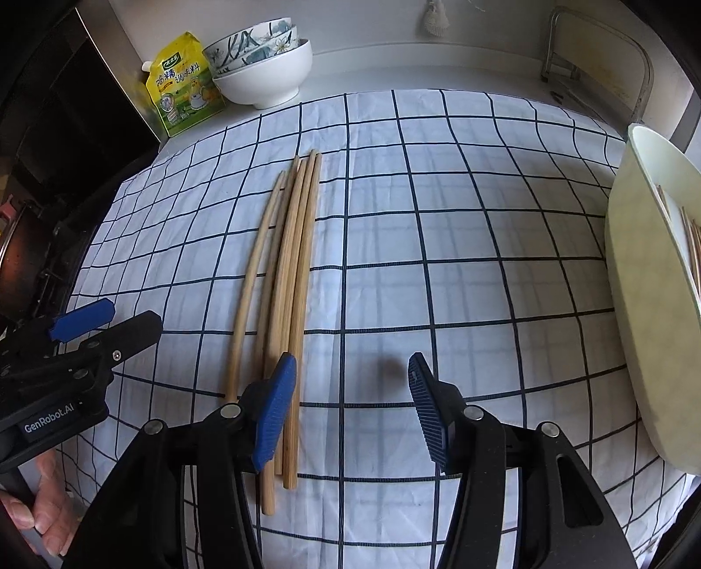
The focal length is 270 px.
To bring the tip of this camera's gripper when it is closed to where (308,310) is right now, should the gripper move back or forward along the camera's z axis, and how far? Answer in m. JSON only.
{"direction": "forward", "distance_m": 0.022}

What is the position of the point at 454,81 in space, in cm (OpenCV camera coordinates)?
(13.8, -29.2, 25.4)

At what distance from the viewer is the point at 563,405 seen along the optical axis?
0.104 m

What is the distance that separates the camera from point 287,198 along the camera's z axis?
0.188m

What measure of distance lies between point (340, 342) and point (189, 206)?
20.5 cm

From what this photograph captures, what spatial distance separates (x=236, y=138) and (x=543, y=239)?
304 mm

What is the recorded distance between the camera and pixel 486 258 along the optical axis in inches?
5.74

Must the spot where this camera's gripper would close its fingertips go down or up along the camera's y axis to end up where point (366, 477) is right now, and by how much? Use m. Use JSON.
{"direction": "down", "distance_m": 0.051}

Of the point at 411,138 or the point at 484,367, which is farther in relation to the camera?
the point at 411,138

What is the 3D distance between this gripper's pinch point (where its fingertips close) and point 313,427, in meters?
0.036

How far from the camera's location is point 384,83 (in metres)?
0.269

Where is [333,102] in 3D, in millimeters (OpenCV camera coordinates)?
(-18, -196, 216)

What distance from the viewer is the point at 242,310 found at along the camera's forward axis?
0.156 meters

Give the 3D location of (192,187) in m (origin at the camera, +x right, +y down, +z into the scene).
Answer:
(-0.167, -0.117, 0.231)

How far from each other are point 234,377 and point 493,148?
263 mm

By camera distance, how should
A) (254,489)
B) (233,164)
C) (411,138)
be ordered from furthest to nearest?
(233,164)
(411,138)
(254,489)

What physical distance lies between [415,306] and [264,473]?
120 millimetres

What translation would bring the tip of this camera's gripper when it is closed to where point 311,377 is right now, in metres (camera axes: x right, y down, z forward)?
(-0.022, 0.005, 0.007)

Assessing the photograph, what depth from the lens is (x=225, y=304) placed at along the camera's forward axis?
163 mm

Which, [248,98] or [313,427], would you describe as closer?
[313,427]

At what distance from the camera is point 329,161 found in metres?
0.202

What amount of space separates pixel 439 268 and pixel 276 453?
0.134 m

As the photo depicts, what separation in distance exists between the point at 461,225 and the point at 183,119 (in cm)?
46.8

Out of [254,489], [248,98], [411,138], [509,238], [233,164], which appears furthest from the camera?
[248,98]

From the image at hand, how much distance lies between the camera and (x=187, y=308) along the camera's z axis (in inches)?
6.63

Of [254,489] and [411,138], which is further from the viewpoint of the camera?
[411,138]

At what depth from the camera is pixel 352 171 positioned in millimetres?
193
